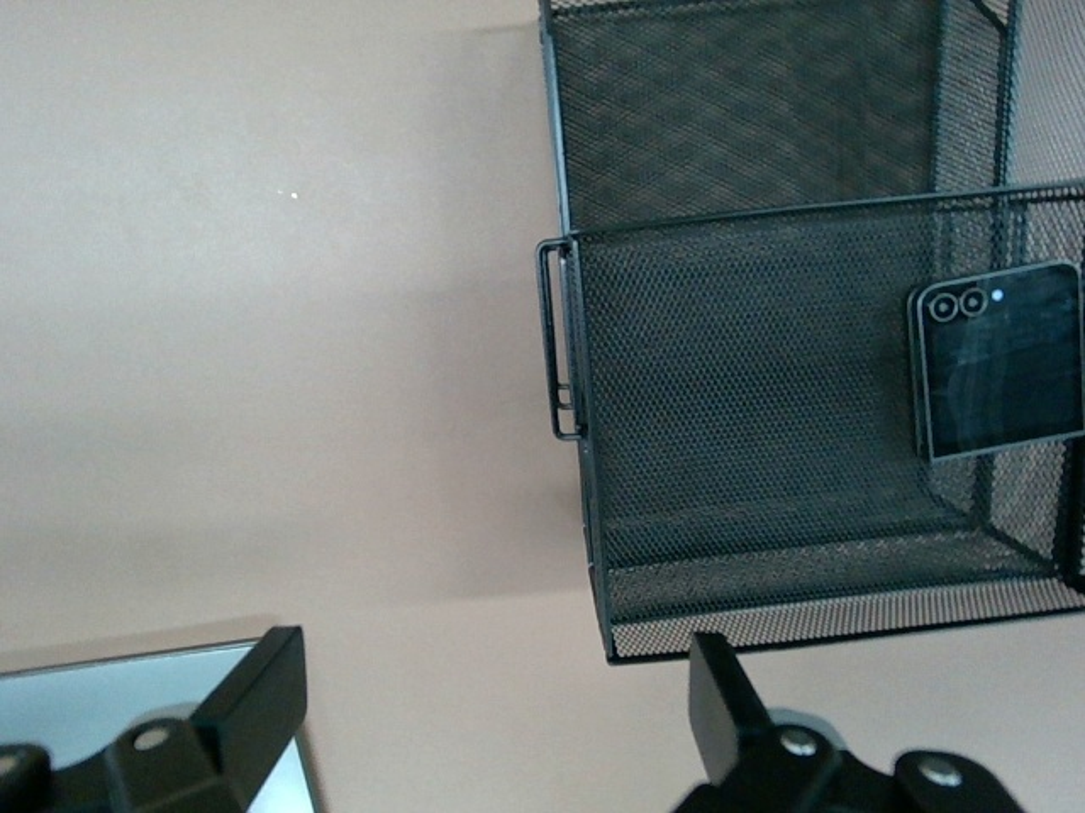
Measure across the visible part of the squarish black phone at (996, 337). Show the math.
Actual span ≈ 8.1 cm
Endpoints: (991, 273), (1006, 447)
Span in the image = √((1006 − 991)² + (447 − 273)²) = 175 px
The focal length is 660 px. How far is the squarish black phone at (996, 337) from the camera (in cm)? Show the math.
Distance from the camera = focal length × actual span ÷ span in the image = 660 × 8.1 ÷ 175 = 30.5 cm
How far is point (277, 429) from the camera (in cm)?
43.2
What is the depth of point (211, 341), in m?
0.42
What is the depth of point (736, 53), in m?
0.39
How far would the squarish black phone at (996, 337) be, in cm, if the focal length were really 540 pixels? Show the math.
Distance from the camera = focal length × actual span ÷ span in the image = 540 × 8.1 ÷ 175 = 25.0 cm
